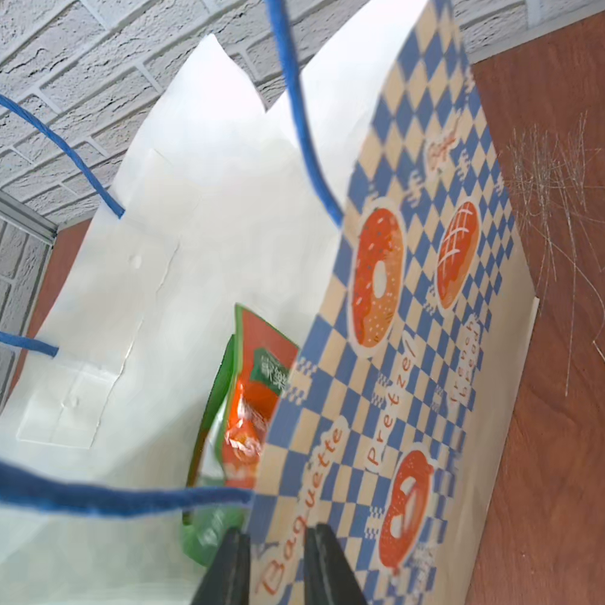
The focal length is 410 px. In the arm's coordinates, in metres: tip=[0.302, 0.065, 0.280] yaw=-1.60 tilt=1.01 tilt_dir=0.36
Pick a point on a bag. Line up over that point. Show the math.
Bag: at (385, 440)
Where the gripper would land: (433, 537)
Offset right in the image ≈ 0.004 m
Offset up in the image ≈ 0.034 m
Image right, in the arm's axes = (cos(yaw), sin(yaw)) = (cos(-1.60), sin(-1.60)) = (-0.029, -1.000)
Image up, in the arm's axes = (-sin(yaw), cos(yaw)) = (1.000, -0.029)
Move = offset right × image right + offset up × image up = 0.004 × (-0.029, -1.000) + 0.034 × (1.000, -0.029) = (0.034, -0.005) m
Target = tip + move = (0.302, 0.065) + (0.034, -0.005) = (0.336, 0.060) m
Distance to move = √(0.034² + (-0.005)²) = 0.034 m
Lined up before moving (within 0.02 m)? 0.034 ≥ 0.02, so no
